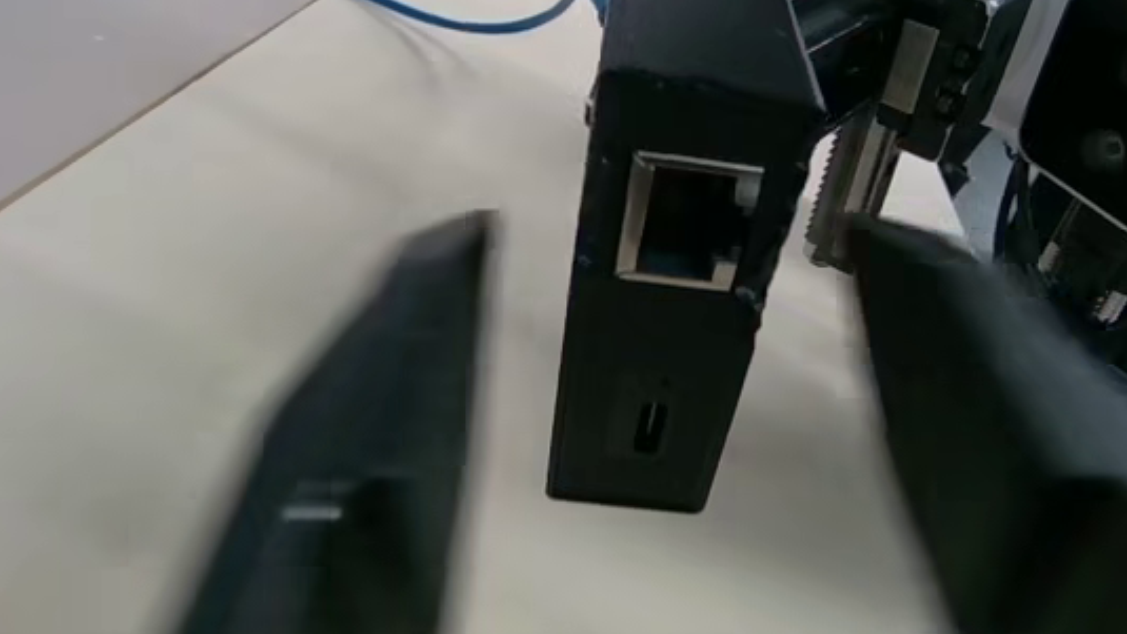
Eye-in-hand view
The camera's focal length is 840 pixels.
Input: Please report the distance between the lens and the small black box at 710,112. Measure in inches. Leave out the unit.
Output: 3.3
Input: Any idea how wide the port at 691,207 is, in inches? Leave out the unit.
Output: 0.5
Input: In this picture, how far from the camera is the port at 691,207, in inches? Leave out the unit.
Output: 3.5
